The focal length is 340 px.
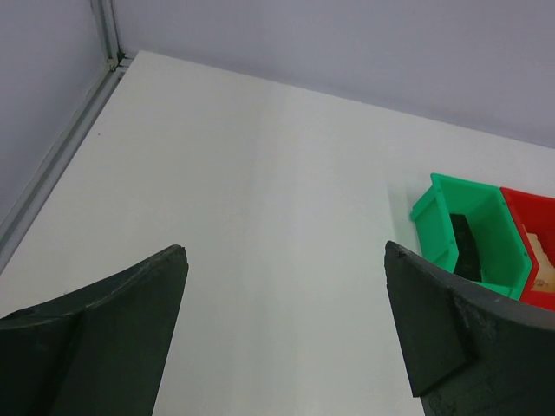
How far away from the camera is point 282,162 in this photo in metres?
0.57

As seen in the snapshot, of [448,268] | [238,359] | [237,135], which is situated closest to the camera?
[238,359]

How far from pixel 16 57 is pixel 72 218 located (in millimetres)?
218

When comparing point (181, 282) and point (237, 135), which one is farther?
point (237, 135)

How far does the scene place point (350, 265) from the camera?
47.9 centimetres

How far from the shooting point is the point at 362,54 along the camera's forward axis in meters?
0.65

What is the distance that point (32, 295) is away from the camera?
37.0 cm

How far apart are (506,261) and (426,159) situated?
0.25m

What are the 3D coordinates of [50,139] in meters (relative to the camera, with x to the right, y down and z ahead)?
(-0.360, -0.108, 0.521)

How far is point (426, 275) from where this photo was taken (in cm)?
10.4

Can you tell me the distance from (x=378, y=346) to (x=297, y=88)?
51.1 cm

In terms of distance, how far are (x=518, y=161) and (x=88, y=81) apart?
2.874 feet

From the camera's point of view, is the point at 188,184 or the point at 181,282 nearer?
the point at 181,282

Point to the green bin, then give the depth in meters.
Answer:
(434, 217), 0.493 meters

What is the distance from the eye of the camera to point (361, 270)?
478 millimetres

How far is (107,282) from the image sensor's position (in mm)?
98

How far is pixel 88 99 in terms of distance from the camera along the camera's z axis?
0.59 m

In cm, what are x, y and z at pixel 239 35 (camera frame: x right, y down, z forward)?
(-8.0, -32.7, 63.7)
